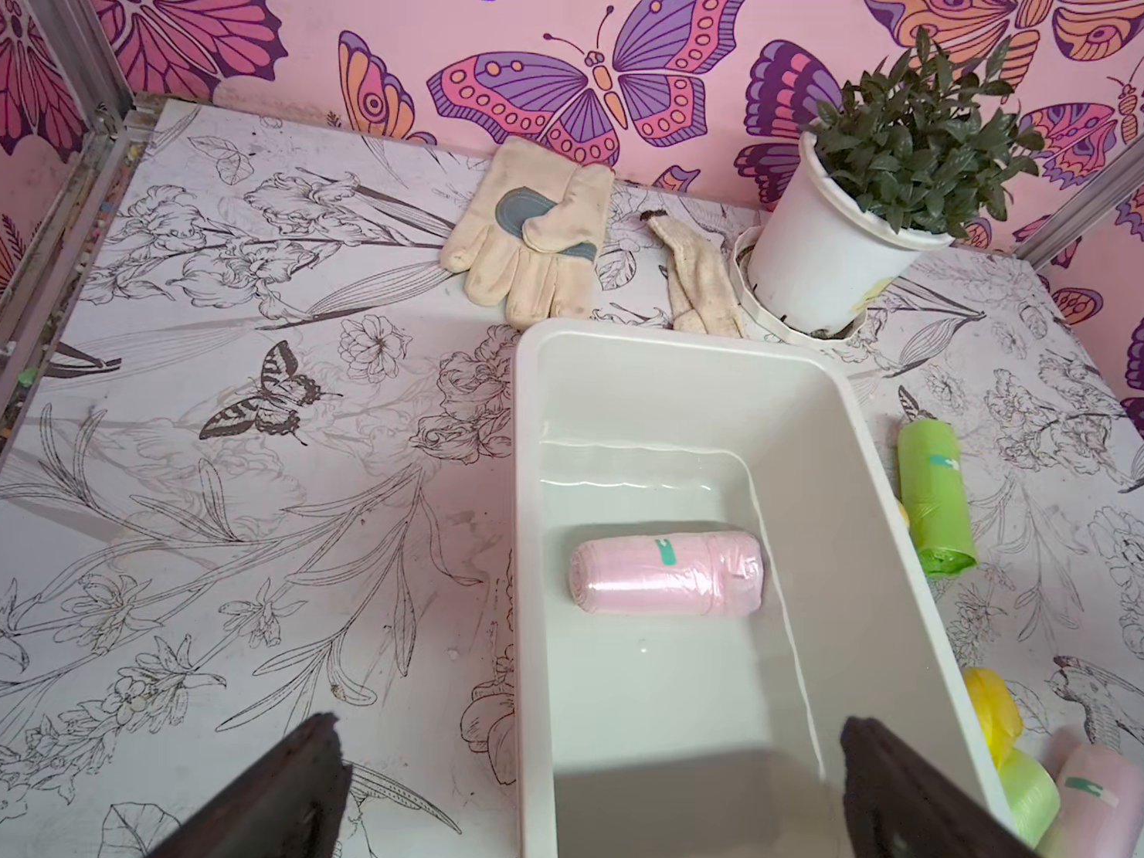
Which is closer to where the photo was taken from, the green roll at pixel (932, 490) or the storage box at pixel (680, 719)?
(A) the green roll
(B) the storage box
(B) the storage box
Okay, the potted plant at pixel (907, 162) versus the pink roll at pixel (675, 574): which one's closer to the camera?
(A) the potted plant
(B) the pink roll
(B) the pink roll
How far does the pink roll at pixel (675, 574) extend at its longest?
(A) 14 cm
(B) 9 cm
(A) 14 cm
